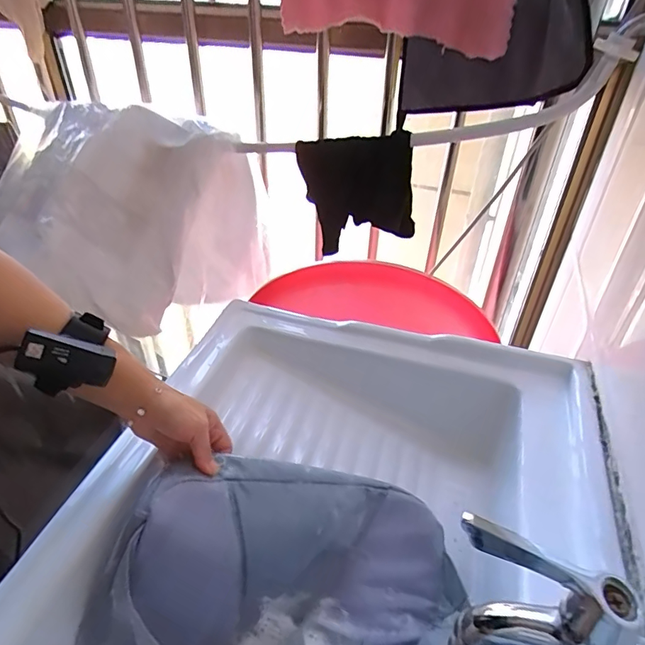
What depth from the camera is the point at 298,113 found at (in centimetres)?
83.6

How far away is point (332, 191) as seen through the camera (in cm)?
70.8

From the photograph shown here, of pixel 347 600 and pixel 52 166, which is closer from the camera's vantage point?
pixel 347 600

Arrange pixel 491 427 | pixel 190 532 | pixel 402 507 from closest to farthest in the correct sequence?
pixel 190 532 → pixel 402 507 → pixel 491 427

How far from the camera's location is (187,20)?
793mm

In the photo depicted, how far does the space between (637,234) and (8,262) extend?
856 mm

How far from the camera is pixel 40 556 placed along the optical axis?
0.539m

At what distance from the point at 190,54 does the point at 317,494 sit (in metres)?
0.754

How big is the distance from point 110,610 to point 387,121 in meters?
0.765

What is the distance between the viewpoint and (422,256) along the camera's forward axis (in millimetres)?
1296

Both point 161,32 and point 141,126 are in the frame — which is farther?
point 161,32

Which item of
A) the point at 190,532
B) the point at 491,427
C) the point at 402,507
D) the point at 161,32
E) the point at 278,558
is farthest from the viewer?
the point at 161,32

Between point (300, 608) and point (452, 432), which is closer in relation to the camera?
point (300, 608)

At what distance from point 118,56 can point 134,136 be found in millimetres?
258

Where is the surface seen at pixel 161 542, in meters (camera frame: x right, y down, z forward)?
(-0.140, 0.191, 0.410)

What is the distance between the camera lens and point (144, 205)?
746 millimetres

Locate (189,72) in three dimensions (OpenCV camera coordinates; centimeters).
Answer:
(-23.4, -44.0, 83.3)

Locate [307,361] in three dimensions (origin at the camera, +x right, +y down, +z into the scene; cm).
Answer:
(-2.2, 5.6, 69.0)

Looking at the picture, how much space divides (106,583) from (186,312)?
80.4 cm

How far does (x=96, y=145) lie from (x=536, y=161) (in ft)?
2.330

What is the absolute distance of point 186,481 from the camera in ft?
1.452

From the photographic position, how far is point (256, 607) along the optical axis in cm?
46.7

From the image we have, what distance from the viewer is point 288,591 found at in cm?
47.8
